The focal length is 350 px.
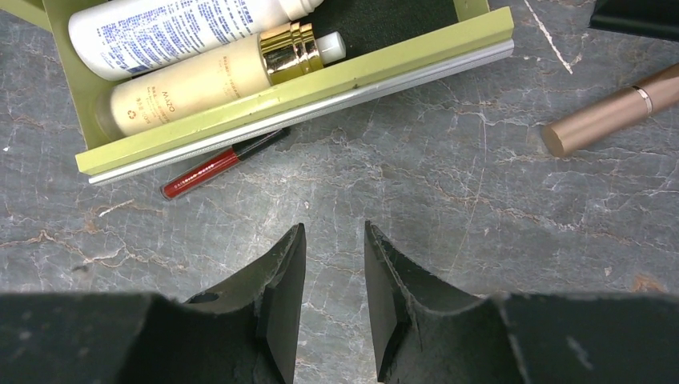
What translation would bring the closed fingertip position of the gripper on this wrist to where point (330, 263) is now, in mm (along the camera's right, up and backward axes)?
(-4, -32, -88)

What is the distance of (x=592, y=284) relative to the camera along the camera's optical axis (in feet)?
0.680

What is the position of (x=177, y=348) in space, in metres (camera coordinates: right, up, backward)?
(-0.019, -0.018, -0.040)

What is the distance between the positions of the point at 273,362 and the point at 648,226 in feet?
0.769

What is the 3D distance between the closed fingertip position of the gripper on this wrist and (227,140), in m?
0.084

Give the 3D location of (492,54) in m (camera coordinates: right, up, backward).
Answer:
(0.073, 0.066, -0.163)

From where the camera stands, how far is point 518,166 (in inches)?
8.50

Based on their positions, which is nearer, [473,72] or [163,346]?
[163,346]

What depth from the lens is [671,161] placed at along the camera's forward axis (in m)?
0.201

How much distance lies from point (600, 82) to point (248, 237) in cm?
24.8

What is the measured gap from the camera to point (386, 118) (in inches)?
9.12

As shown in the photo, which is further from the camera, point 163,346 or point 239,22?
point 239,22

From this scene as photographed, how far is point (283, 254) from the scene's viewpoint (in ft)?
0.350

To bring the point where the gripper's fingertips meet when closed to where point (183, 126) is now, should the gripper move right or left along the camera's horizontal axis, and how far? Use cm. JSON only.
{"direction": "left", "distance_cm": 8.1}

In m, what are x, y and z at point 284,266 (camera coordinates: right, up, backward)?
(-0.015, -0.020, -0.097)

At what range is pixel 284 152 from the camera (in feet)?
0.803

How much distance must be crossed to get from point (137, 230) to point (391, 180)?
198 millimetres

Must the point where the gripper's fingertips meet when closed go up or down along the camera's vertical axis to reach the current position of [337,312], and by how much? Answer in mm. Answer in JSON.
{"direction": "down", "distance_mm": 65}

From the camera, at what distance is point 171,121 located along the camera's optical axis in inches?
8.11

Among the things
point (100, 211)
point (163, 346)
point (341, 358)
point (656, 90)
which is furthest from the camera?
point (100, 211)

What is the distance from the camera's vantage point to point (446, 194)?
0.224m

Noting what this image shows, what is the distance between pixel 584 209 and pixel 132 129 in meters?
0.280

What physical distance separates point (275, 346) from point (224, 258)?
18.7cm

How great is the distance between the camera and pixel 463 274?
0.221 metres

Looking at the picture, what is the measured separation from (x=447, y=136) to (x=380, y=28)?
8.1 centimetres

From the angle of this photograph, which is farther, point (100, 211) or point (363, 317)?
point (100, 211)

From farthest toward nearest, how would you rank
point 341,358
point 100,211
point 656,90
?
point 100,211
point 341,358
point 656,90
